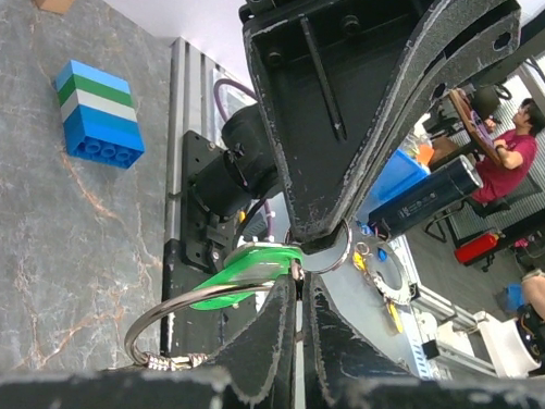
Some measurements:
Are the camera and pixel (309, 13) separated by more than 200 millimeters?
No
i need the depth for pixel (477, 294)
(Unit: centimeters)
397.0 centimeters
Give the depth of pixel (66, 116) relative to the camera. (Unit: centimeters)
46.8 centimeters
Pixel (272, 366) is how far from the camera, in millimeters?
77 millimeters
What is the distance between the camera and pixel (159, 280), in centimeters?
45.3 centimeters
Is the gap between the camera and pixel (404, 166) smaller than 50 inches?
Yes
